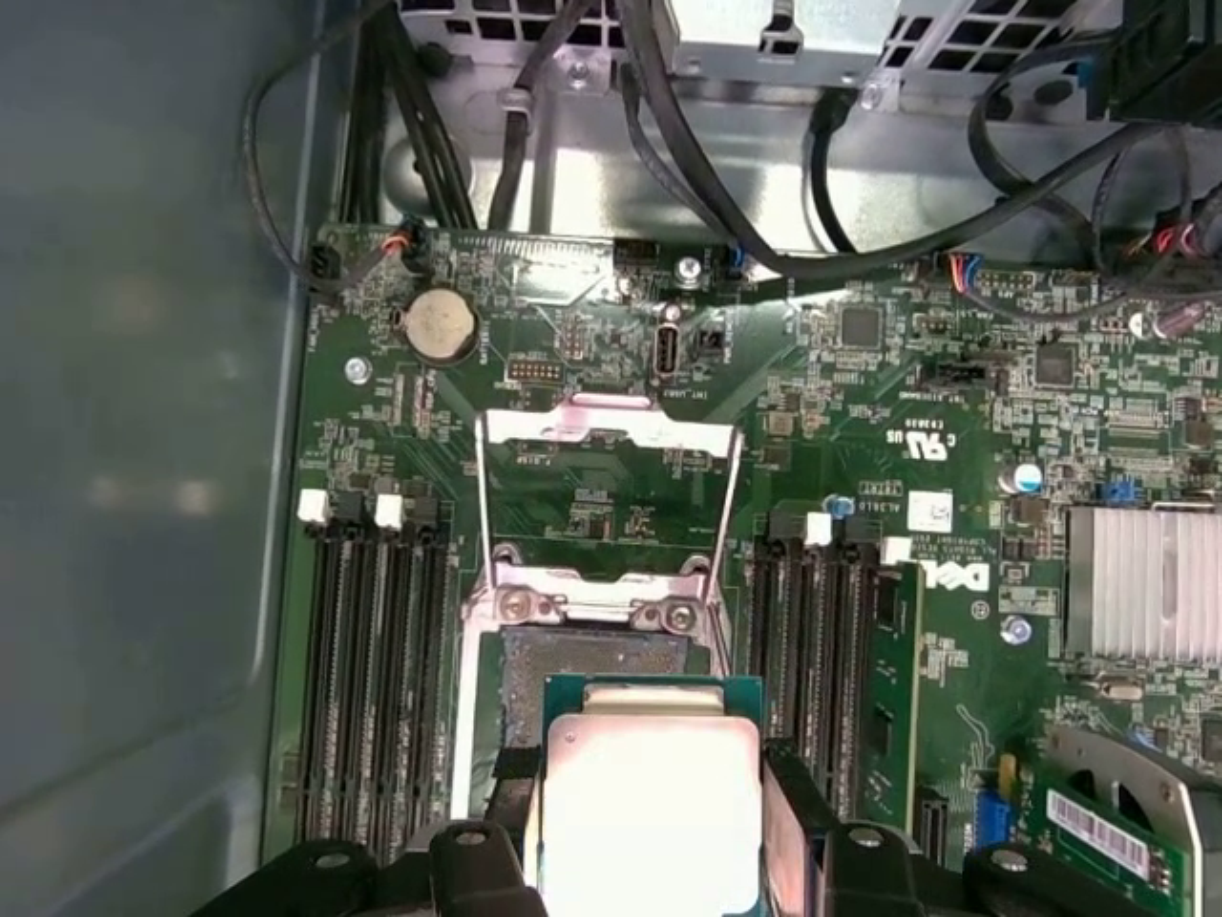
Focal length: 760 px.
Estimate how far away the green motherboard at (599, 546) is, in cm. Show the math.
Physical size ≈ 22.4 cm
Edge pixels: (290, 543), (1067, 552)
Size in the image = √((1067 - 290)² + (552 - 543)²) = 777 px
Depth = focal length · physical size / size in the image = 760 · 22.4 / 777 = 21.9 cm
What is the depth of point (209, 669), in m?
0.183
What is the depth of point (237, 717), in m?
0.199
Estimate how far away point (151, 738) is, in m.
0.160
